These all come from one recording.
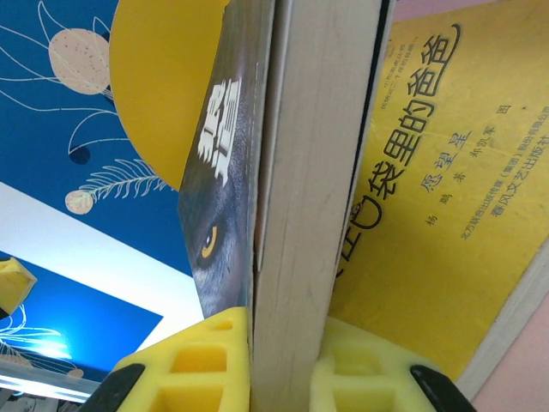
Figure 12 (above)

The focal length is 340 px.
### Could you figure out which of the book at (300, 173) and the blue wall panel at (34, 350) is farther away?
The blue wall panel.

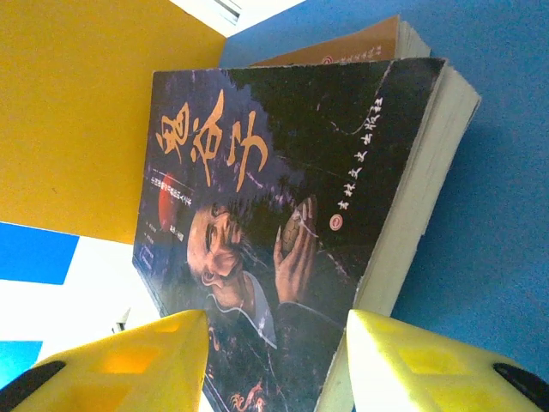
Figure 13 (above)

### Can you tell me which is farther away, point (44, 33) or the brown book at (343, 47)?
Point (44, 33).

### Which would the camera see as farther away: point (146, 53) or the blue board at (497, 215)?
Point (146, 53).

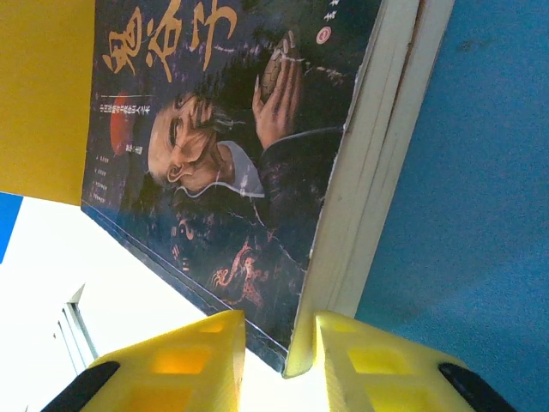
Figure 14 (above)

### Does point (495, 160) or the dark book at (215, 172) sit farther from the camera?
The dark book at (215, 172).

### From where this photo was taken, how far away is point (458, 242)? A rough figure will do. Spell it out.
Nine centimetres.

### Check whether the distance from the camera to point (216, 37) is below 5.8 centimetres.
Nope.

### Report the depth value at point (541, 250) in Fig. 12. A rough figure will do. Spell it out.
Eight centimetres.

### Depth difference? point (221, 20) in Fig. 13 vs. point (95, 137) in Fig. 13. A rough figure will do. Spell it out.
Forty-two centimetres.

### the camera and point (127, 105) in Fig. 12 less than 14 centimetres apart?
Nope.

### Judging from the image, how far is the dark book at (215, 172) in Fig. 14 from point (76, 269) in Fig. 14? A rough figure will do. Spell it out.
Sixty-nine centimetres.

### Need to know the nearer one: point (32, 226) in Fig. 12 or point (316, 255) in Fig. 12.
Point (316, 255) in Fig. 12.

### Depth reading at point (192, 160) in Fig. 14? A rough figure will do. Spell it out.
Thirteen centimetres.

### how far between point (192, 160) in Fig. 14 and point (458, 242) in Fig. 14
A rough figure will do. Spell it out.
Ten centimetres.

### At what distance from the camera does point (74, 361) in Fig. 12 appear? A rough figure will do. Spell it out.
Seventy-eight centimetres.

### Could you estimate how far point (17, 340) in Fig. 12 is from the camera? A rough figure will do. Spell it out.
Seventy-one centimetres.

